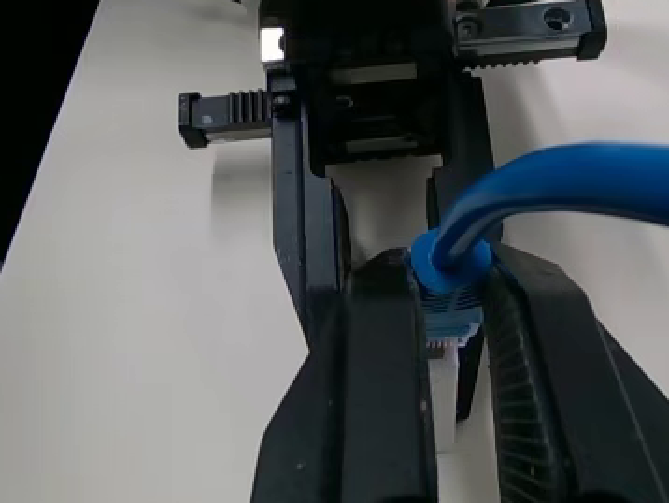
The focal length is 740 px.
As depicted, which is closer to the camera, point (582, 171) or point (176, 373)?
point (582, 171)

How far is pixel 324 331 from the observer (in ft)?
0.253

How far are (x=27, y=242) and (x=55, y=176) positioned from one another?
0.022 m

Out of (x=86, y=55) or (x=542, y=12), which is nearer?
(x=542, y=12)

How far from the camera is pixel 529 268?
84mm

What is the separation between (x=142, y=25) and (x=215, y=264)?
0.339 ft

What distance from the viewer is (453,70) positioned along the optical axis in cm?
15.0

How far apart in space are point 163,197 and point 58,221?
29mm

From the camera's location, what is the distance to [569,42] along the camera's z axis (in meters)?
0.148

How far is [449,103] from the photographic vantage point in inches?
5.93

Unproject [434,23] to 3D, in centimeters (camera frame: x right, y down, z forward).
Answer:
(1.9, -4.4, 13.8)

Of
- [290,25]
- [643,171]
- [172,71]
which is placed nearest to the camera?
[643,171]

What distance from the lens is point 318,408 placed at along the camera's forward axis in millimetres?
69

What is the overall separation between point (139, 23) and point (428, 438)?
215mm

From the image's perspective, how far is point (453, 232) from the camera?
79 mm

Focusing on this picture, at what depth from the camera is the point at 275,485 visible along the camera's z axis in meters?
0.064

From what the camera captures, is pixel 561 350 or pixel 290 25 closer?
pixel 561 350

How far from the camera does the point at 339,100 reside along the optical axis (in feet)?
0.507

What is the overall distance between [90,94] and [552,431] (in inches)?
7.87

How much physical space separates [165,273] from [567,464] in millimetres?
139

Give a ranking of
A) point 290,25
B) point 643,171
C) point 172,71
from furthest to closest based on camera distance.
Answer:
1. point 172,71
2. point 290,25
3. point 643,171

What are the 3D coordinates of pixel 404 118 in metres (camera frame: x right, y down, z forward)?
(0.016, -0.029, 0.161)

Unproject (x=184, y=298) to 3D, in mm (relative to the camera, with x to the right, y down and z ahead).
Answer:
(-36, 11, 181)
